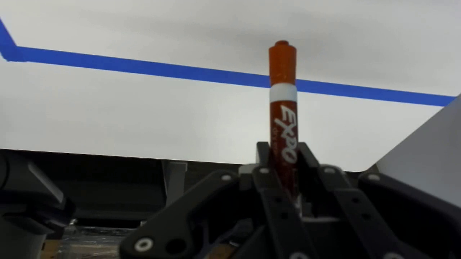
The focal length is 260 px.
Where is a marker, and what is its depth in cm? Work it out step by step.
Location: (282, 52)
Edges: (270, 121), (297, 120)
Span in the image = √((297 - 270)² + (121 - 120)²) = 27 px
True span ≈ 1.6 cm
Distance = focal length · true span / span in the image = 260 · 1.6 / 27 = 15.4 cm
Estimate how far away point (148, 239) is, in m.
0.08
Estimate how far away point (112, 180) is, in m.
1.02
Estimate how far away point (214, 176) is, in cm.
12.0
